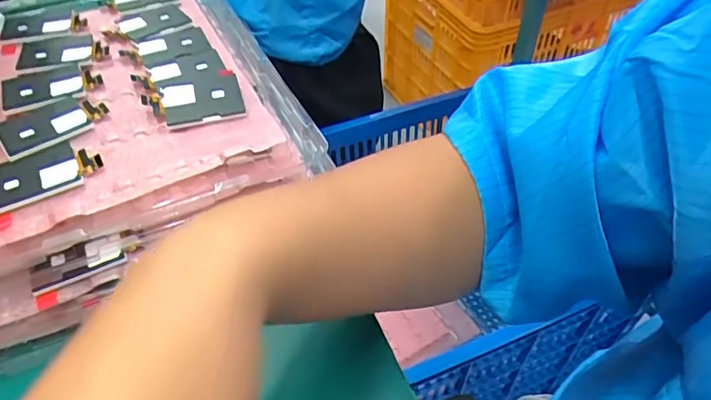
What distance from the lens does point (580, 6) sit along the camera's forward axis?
136.2 centimetres

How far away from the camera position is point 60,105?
0.316 m

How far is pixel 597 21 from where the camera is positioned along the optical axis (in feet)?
4.789

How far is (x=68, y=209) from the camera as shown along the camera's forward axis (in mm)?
264

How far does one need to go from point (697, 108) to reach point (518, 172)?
77 mm

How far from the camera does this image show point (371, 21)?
247.3 cm

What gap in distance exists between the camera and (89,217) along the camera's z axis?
26.6 cm

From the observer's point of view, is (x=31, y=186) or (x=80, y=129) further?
(x=80, y=129)

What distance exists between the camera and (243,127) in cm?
30.6

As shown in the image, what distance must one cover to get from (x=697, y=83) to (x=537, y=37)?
127.1 centimetres

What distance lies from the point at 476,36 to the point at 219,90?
0.958 m

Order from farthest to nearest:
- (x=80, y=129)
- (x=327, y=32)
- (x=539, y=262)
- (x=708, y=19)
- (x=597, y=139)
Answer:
1. (x=327, y=32)
2. (x=80, y=129)
3. (x=539, y=262)
4. (x=597, y=139)
5. (x=708, y=19)

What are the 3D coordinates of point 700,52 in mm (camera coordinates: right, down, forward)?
(118, -51, 181)

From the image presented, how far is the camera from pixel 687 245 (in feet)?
0.665

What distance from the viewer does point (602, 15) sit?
1.450m

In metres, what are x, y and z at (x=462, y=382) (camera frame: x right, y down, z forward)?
(0.150, 0.255, 0.736)

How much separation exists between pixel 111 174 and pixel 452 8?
1.092 meters

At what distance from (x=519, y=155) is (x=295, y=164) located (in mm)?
125

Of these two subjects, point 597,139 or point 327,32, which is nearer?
point 597,139

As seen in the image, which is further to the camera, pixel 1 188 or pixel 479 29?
pixel 479 29

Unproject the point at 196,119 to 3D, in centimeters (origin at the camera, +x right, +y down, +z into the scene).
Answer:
(-9.3, -4.7, 30.7)

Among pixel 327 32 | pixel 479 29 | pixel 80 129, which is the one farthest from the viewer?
pixel 479 29

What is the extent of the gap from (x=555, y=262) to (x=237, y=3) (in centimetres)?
72.2
